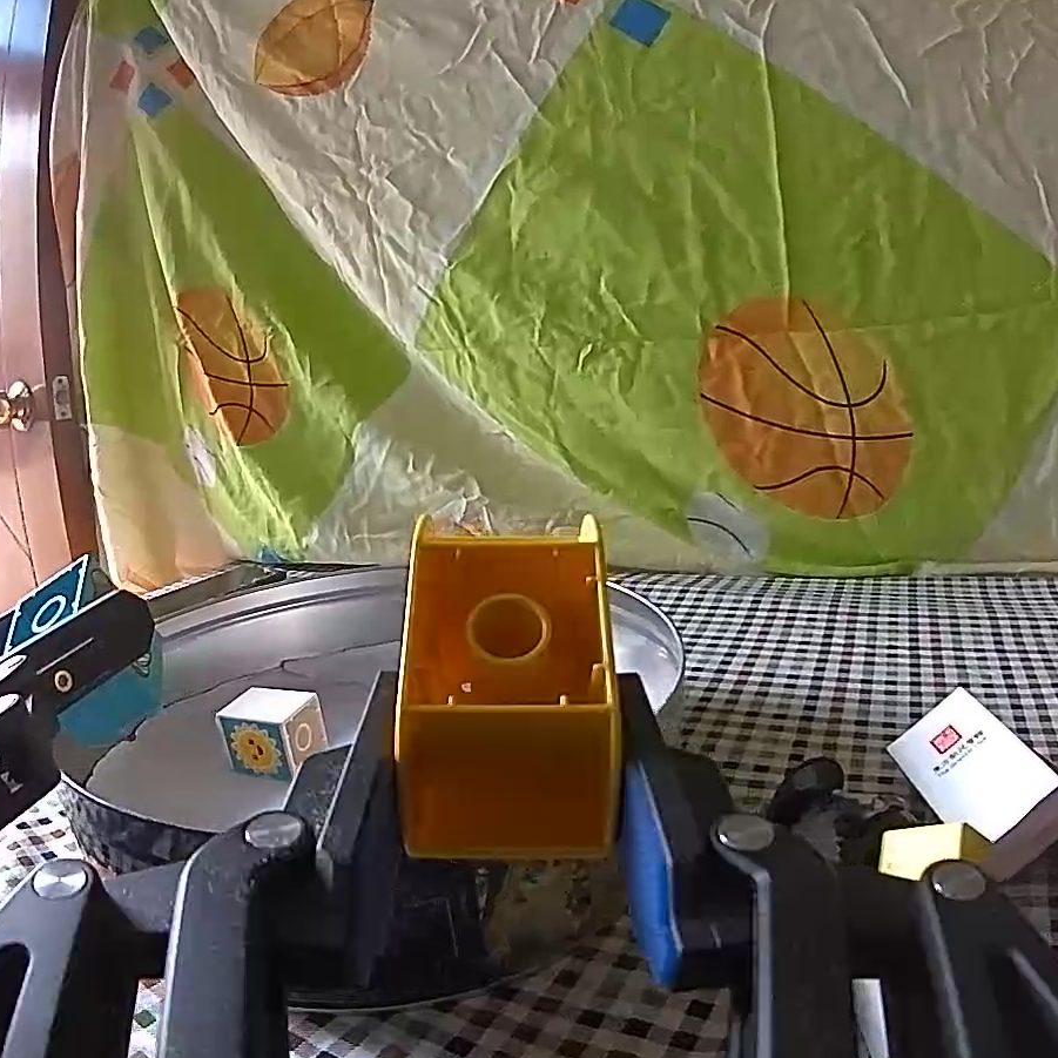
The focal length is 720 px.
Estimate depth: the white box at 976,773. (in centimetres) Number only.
19.7
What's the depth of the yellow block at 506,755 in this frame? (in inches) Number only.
3.8
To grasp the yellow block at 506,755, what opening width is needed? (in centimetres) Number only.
3.1
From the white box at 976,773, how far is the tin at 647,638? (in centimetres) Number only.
14.8
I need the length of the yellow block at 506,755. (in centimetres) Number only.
5.2
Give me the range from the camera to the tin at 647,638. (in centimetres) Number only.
29.9
